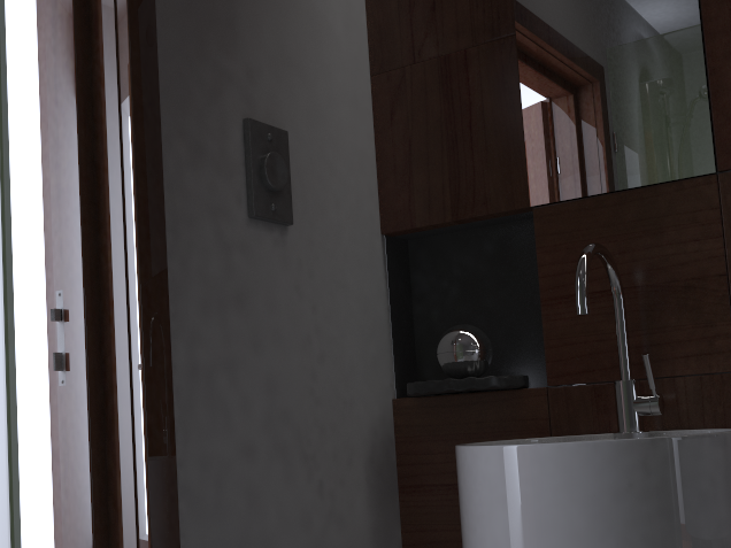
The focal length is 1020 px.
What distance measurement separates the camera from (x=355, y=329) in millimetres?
1862

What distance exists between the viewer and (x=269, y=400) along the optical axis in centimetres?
162

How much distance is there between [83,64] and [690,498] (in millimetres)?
1026

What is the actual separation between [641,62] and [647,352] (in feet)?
1.58

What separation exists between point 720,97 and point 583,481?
0.72 m

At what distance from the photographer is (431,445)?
1.88 metres

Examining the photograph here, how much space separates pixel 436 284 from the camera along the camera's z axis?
2.04 m

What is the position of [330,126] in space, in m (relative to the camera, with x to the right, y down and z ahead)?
(-0.06, -0.27, 1.88)

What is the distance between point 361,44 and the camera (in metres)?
2.02

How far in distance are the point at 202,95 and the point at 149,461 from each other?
572mm

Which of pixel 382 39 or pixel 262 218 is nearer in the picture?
pixel 262 218

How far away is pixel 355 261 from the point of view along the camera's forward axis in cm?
189

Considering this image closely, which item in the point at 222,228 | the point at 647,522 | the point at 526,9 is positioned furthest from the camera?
the point at 526,9

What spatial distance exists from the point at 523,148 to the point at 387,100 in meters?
0.31

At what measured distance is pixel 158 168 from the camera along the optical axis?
1.47 metres

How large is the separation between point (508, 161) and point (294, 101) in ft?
1.31

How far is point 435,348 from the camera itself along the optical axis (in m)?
2.03

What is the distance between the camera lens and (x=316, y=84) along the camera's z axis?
1.86 meters

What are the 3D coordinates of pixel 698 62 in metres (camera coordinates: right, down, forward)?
(0.54, -0.34, 1.69)

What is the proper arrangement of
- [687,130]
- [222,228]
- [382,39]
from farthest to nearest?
[382,39] → [687,130] → [222,228]

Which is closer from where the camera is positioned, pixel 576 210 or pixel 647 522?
pixel 647 522

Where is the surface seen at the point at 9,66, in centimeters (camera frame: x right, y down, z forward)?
(-115, -67, 328)

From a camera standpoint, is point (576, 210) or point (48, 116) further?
point (576, 210)
